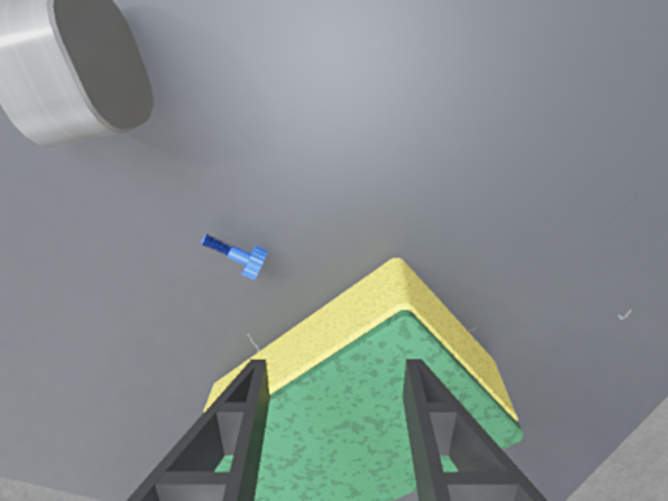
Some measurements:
- Determine whether the plug located at x=71, y=71 is located at a distance greater than 40 millimetres from the camera. Write 1 for yes and 0 for no.
- 1
- Determine whether the bolt located at x=238, y=255 is located at a distance greater than 90 millimetres from the camera. Write 1 for yes and 0 for no.
- 1
- Determine whether the sponge located at x=360, y=389 is located at a distance greater than 200 millimetres from the camera. Write 1 for yes and 0 for no.
- 0
- Determine whether pixel x=157, y=188 is located at a distance greater than 300 millimetres from the camera. Write 1 for yes and 0 for no.
- 0
